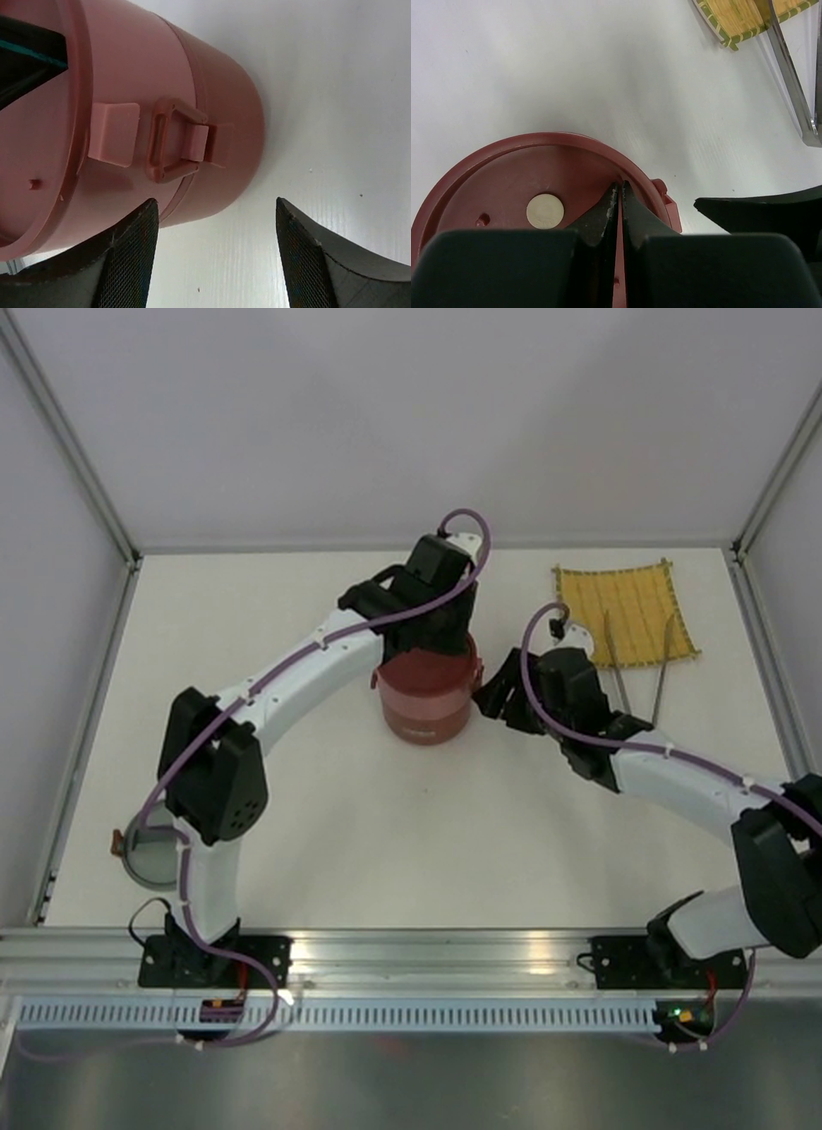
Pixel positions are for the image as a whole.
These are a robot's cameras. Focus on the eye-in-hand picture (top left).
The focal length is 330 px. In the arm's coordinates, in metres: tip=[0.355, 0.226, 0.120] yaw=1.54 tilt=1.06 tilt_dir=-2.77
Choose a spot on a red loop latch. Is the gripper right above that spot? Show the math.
Red loop latch: at (172, 140)
Where the gripper would land: (301, 199)
Gap right in the image ~ -0.017 m
Gap up in the image ~ 0.031 m
Image right, in the arm's axes = (cos(yaw), sin(yaw)) = (cos(1.54), sin(1.54)) = (0.031, 1.000)
Image up, in the arm's axes = (-sin(yaw), cos(yaw)) = (-1.000, 0.031)
Move = gap right * image right + gap up * image up = -0.017 * (0.031, 1.000) + 0.031 * (-1.000, 0.031) = (-0.032, -0.016) m
Goal = tip + move = (0.355, 0.226) + (-0.032, -0.016) = (0.323, 0.210) m
Length of the move = sqrt((-0.032)**2 + (-0.016)**2) = 0.036 m
Lined up (within 0.02 m)? 0.036 >= 0.02, so no
